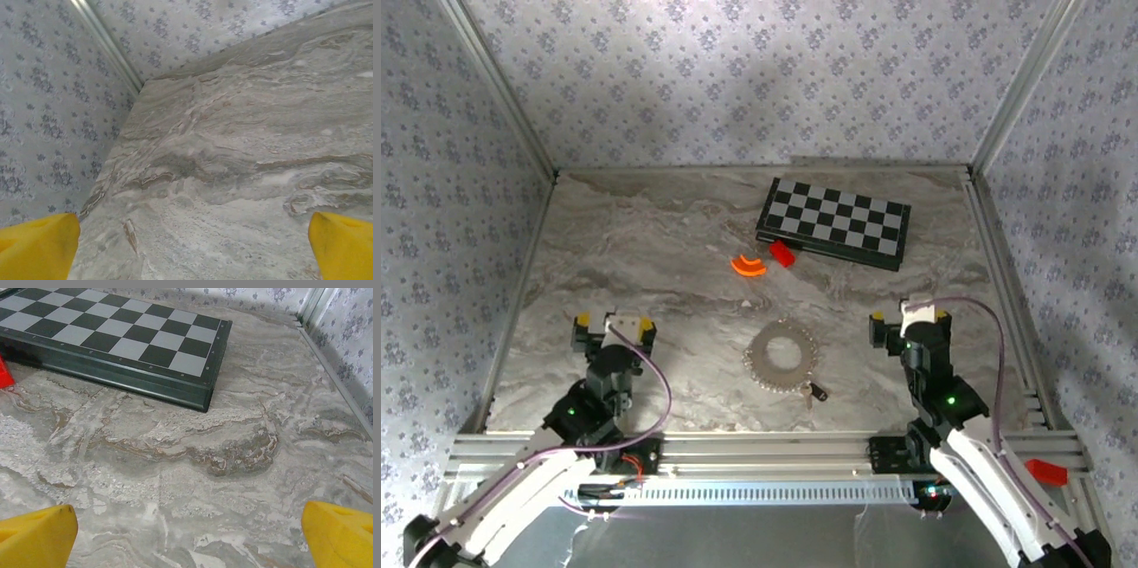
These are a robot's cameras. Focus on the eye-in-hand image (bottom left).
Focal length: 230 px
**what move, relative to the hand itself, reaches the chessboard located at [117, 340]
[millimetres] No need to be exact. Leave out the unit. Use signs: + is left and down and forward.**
(94, -49, 255)

